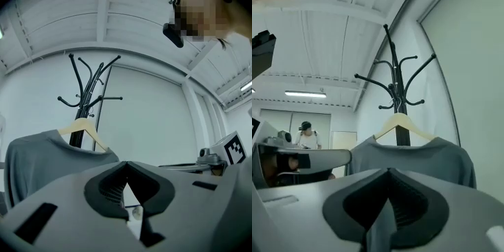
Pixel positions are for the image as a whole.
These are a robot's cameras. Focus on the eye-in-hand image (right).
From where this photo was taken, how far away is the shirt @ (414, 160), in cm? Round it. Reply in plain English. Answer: The shirt @ (414, 160) is at a depth of 30 cm.
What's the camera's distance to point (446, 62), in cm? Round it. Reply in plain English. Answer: From where the picture was taken, point (446, 62) is about 62 cm away.
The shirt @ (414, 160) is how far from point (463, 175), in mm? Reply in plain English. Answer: A straight line from point (463, 175) to the shirt @ (414, 160) would be 155 mm long.
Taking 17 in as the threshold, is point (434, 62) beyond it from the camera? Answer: Yep.
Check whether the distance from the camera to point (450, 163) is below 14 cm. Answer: Nope.
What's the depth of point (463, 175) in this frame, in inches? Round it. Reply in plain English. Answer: The z-distance from the camera to point (463, 175) is 9 in.
